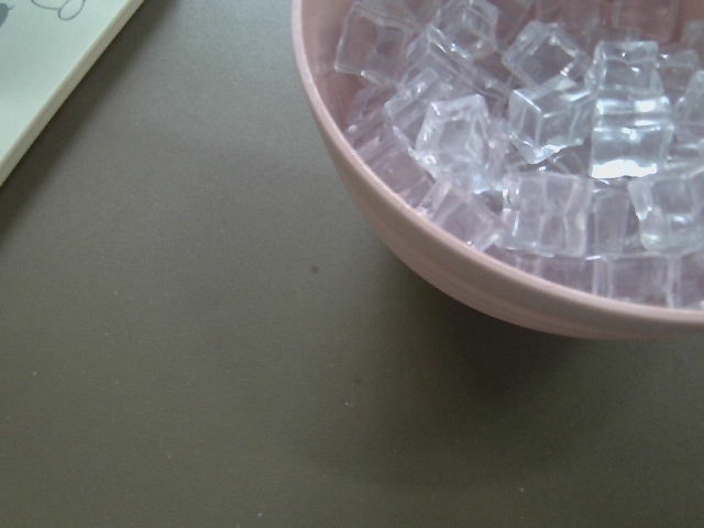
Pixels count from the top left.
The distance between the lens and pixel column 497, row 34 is 214 millimetres.
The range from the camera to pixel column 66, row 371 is 208 millimetres.
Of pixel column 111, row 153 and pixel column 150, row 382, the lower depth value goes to pixel column 150, row 382.
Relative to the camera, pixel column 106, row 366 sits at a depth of 209 millimetres.
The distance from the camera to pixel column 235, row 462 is 194 millimetres.
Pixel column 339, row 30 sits 189 millimetres from the camera.
